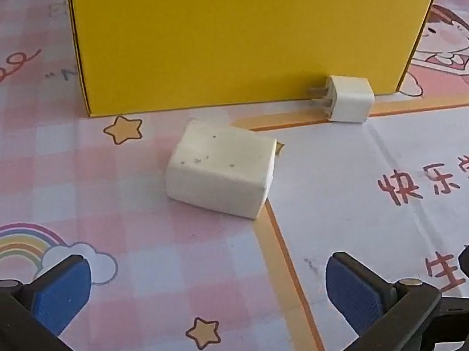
- From the camera's view, would pushing the white charger plug on its left side make it slide toward the white speckled block at (221, 176)?
- no
- A person stands across from the camera looking straight at it. To that person, is the white speckled block at (221, 176) on the right or left side of the white charger plug?
- right
